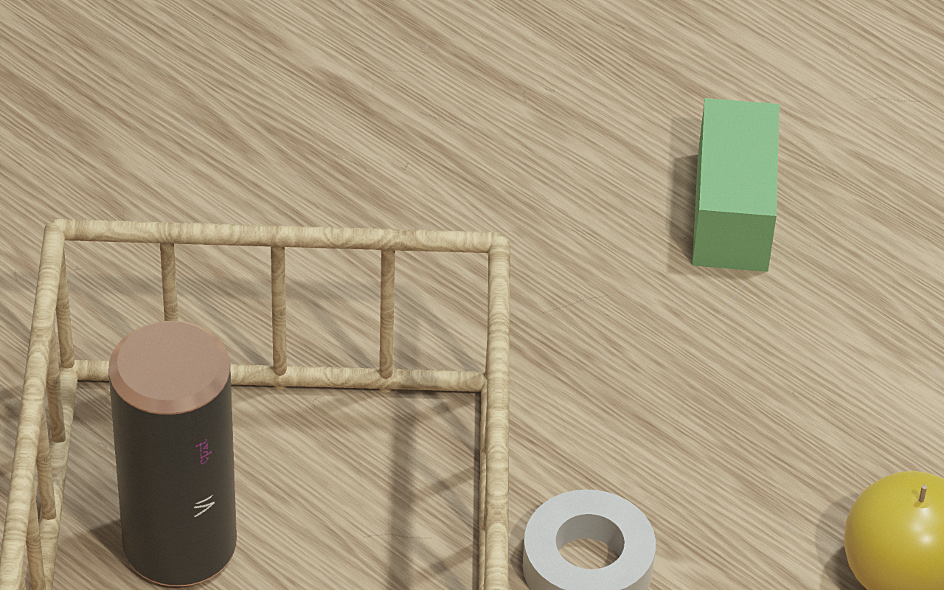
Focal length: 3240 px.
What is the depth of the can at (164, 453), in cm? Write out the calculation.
Physical size ≈ 5.2 cm
Edge pixels: (115, 455), (233, 451)
Apparent size = sqrt((233 - 115)^2 + (455 - 451)^2) = 118 px
Depth = focal length * physical size / apparent size = 3240 * 5.2 / 118 = 142.8 cm
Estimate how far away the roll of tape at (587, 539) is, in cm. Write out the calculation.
Physical size ≈ 6.1 cm
Edge pixels: (524, 539), (655, 539)
Apparent size = 655 - 524 = 131 px
Depth = focal length * physical size / apparent size = 3240 * 6.1 / 131 = 150.9 cm
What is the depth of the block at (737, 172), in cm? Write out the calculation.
Physical size ≈ 8.9 cm
Edge pixels: (732, 268), (741, 101)
Apparent size = sqrt((741 - 732)^2 + (268 - 101)^2) = 167 px
Depth = focal length * physical size / apparent size = 3240 * 8.9 / 167 = 172.7 cm
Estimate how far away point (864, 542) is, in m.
1.474
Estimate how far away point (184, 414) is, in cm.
140.1
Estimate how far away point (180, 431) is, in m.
1.409
